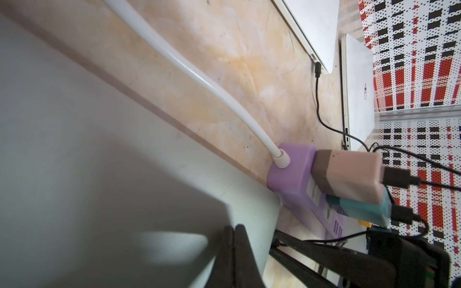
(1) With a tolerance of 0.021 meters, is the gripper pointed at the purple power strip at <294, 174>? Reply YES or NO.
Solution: NO
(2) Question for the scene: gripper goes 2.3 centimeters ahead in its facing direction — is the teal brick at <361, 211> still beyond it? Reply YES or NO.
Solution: YES
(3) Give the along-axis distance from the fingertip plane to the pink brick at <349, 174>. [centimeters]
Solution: 3.6
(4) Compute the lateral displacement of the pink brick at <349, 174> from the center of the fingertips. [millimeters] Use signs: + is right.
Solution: +88
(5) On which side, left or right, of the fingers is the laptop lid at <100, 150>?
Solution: left
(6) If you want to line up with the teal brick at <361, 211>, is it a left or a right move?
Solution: right
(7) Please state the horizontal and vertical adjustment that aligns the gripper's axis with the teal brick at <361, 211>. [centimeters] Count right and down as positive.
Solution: [+11.9, +3.2]
